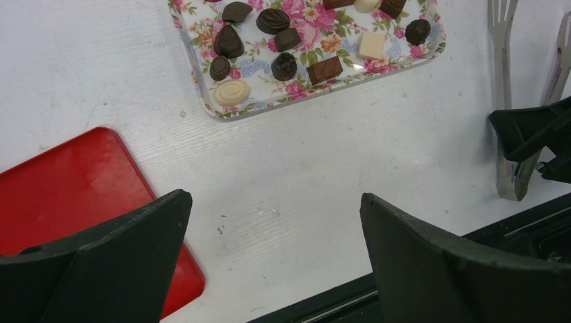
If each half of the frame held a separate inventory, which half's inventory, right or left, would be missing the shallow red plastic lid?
Right.
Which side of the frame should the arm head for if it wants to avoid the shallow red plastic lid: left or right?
Right.
